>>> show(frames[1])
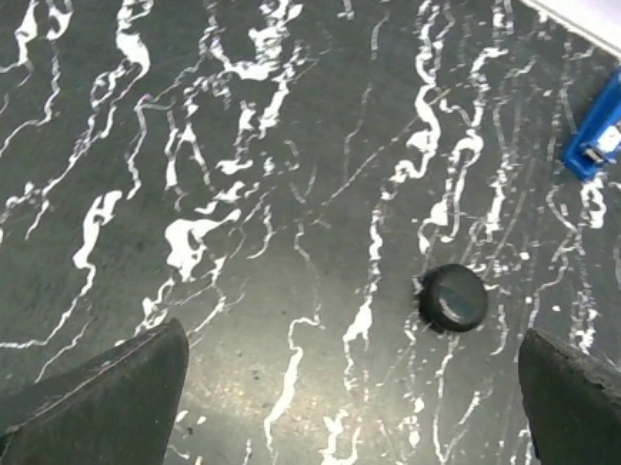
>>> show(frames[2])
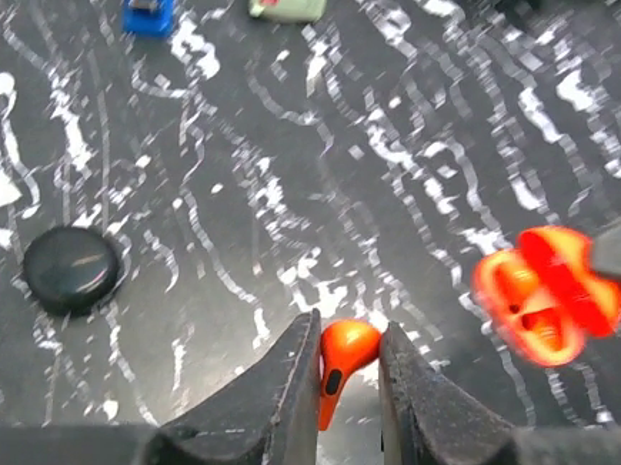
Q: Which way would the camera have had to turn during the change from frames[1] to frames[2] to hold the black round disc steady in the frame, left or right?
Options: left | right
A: left
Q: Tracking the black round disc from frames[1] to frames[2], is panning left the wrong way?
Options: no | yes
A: no
